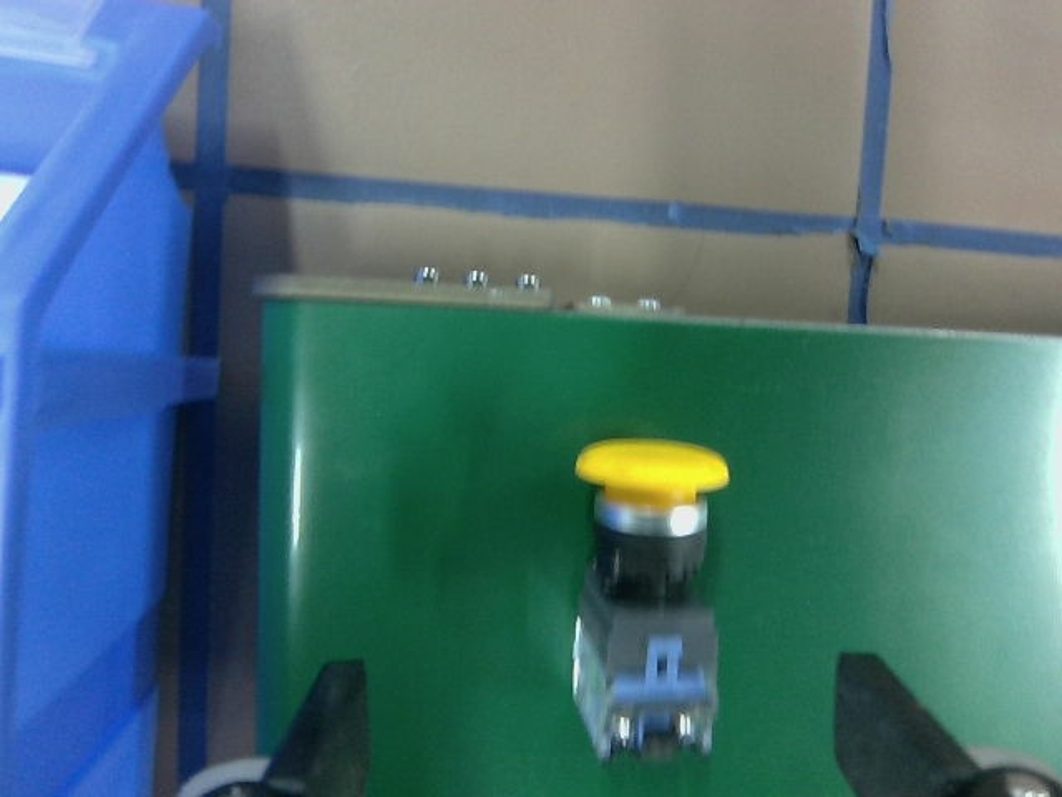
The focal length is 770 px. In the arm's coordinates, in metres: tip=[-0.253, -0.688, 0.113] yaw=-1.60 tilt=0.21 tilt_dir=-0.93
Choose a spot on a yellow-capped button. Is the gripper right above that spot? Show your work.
Yellow-capped button: at (661, 474)
Where the gripper would land: (548, 609)
Gap right in the picture ≈ 0.029 m
Gap up in the picture ≈ 0.038 m
Picture right, in the arm's axes = (cos(yaw), sin(yaw)) = (cos(-1.60), sin(-1.60)) = (-0.029, -1.000)
Picture up, in the arm's axes = (-sin(yaw), cos(yaw)) = (1.000, -0.029)
Move = gap right * picture right + gap up * picture up = 0.029 * (-0.029, -1.000) + 0.038 * (1.000, -0.029) = (0.037, -0.030) m
Target = tip + move = (-0.253, -0.688) + (0.037, -0.030) = (-0.216, -0.718) m
Length of the move = sqrt(0.037^2 + (-0.030)^2) = 0.048 m
Lined up (within 0.02 m)? 0.048 >= 0.02, so no
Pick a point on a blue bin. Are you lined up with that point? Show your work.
Blue bin: at (97, 374)
Where the gripper would land: (548, 609)
Gap right in the picture ≈ -0.105 m
Gap up in the picture ≈ 0.066 m
Picture right, in the arm's axes = (cos(yaw), sin(yaw)) = (cos(-1.60), sin(-1.60)) = (-0.029, -1.000)
Picture up, in the arm's axes = (-sin(yaw), cos(yaw)) = (1.000, -0.029)
Move = gap right * picture right + gap up * picture up = -0.105 * (-0.029, -1.000) + 0.066 * (1.000, -0.029) = (0.069, 0.103) m
Target = tip + move = (-0.253, -0.688) + (0.069, 0.103) = (-0.184, -0.585) m
Length of the move = sqrt(0.069^2 + 0.103^2) = 0.124 m
Lined up (within 0.02 m)? 0.124 >= 0.02, so no
